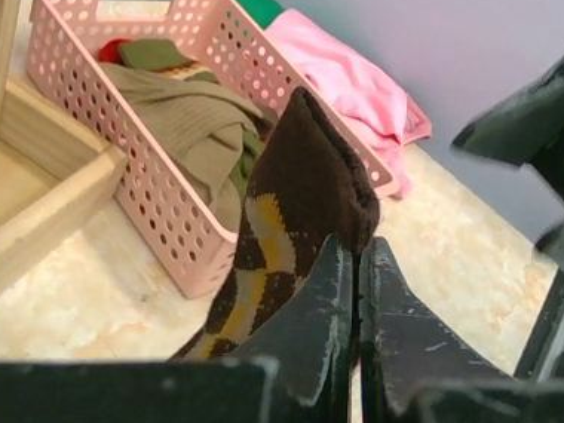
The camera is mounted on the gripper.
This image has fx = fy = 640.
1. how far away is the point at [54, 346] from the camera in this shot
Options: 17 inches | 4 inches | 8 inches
17 inches
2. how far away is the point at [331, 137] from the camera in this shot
7 inches
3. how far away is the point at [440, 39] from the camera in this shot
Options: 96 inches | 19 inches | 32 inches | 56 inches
32 inches
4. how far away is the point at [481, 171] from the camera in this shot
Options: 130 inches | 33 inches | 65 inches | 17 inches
33 inches
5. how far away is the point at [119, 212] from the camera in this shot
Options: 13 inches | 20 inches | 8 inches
20 inches
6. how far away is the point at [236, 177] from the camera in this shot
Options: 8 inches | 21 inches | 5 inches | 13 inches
21 inches
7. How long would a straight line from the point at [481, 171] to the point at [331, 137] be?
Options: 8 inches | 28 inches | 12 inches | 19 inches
28 inches
